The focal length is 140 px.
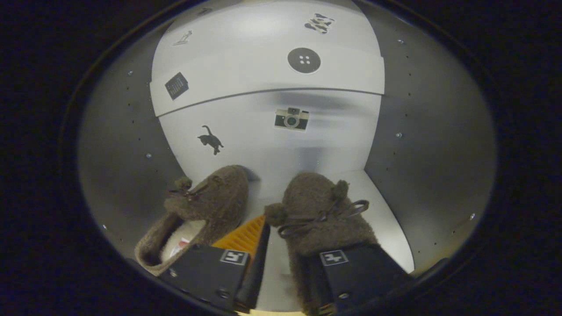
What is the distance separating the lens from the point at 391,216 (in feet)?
0.52

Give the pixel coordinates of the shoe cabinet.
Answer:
(430,145)

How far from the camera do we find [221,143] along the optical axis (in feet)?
0.68
